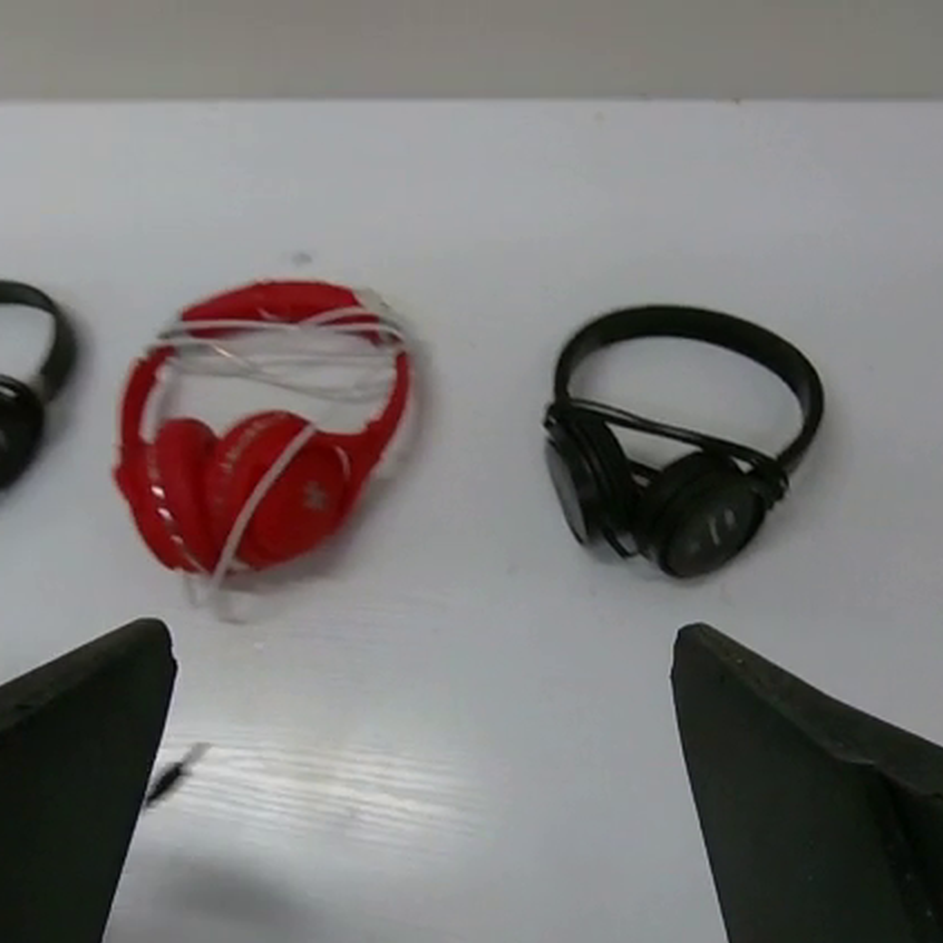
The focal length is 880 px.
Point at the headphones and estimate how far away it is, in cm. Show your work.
Position in the image: (687, 513)
Opposite edges: (554, 392), (787, 476)
Size in pixels = √((787 − 554)² + (476 − 392)²) = 248 px
Physical size ≈ 12.8 cm
Distance = focal length × physical size / size in pixels = 880 × 12.8 / 248 = 45.4 cm
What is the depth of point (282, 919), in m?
0.440
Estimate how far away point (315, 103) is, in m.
0.631
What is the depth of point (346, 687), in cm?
47.8
